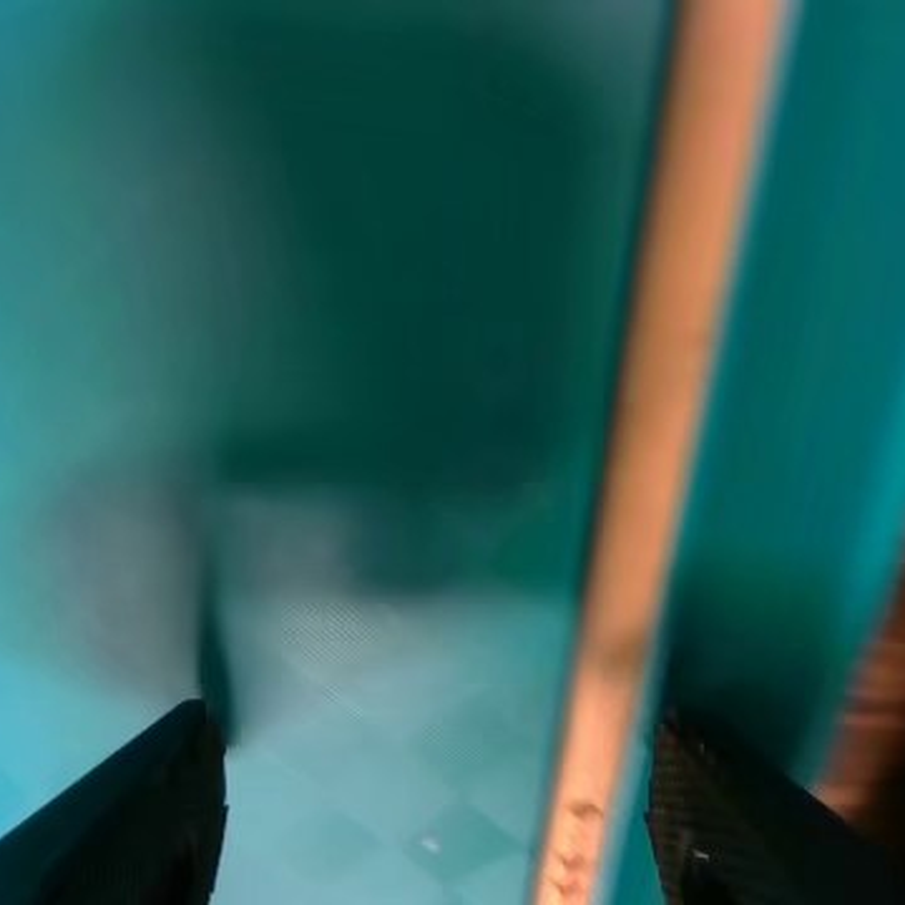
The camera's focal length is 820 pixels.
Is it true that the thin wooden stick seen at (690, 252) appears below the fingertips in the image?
No.
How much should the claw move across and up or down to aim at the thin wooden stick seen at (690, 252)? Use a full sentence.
Along its own axes, the gripper should go toward the thin wooden stick by 2.4 cm to the right and 5.6 cm up.
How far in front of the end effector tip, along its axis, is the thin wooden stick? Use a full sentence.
Along the gripper's pointing direction, the thin wooden stick lies ahead of the fingertips by 0.5 cm.
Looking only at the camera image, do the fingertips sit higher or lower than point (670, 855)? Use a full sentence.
The fingertips are higher in the camera image.
